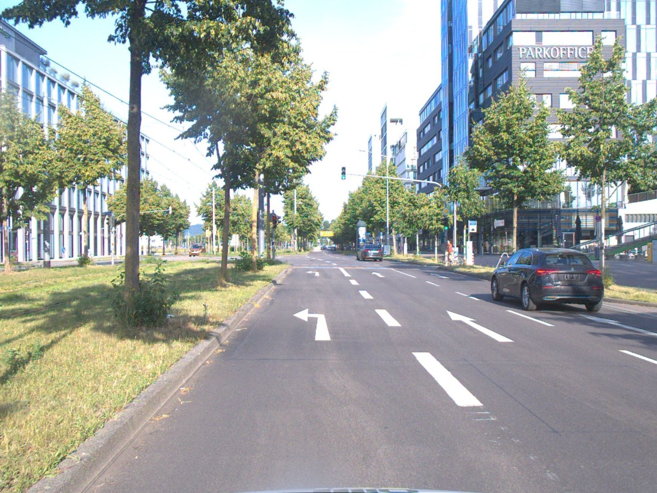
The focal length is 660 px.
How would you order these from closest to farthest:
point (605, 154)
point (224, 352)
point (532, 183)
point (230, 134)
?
point (224, 352), point (230, 134), point (605, 154), point (532, 183)

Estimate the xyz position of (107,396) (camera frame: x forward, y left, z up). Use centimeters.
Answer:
(569, 189, -122)

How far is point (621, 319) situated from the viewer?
1414 cm

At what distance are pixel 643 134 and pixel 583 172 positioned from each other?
7.02 feet

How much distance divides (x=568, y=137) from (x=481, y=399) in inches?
664

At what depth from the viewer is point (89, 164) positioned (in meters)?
38.2

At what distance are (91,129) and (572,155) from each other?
3120cm

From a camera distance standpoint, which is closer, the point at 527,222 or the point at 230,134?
the point at 230,134

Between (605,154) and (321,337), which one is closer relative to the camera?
(321,337)

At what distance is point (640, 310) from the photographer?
1589 cm

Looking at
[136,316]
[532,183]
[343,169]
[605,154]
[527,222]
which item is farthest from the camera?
[527,222]

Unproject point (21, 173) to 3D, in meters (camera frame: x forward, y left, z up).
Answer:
(28.87, 13.35, 3.03)

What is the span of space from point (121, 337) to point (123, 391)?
3.51 metres

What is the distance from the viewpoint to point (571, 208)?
74205mm

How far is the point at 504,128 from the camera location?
29.7m

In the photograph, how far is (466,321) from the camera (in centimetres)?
1318

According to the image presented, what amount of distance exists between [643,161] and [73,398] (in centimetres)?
1970

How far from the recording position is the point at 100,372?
699 cm

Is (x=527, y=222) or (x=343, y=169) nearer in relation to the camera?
(x=343, y=169)

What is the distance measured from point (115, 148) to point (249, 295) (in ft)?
84.8

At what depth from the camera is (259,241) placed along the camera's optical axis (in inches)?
1355

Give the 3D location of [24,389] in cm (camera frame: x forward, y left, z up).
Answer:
(607, 278, -124)

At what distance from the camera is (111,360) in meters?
7.62
